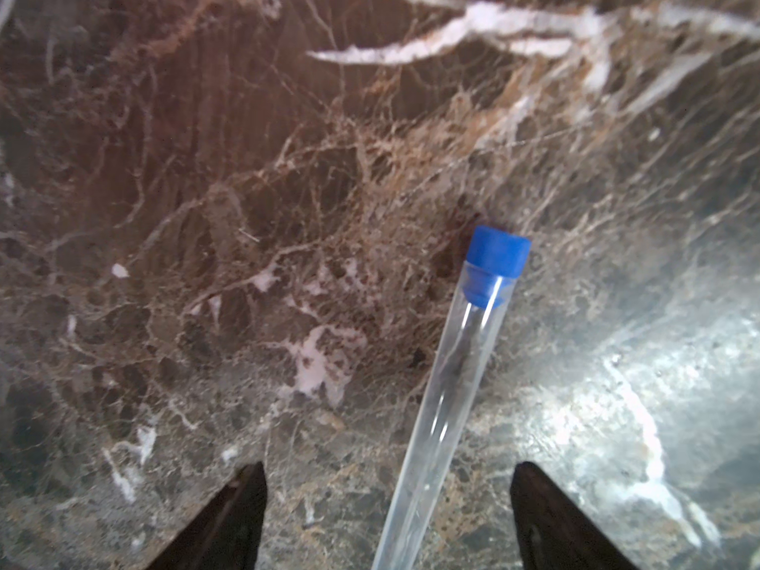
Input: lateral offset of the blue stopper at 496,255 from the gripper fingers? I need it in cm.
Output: Just about 3.2 centimetres to the right.
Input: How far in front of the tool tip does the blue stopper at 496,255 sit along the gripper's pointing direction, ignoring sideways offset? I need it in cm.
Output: About 2.7 centimetres, forward only.
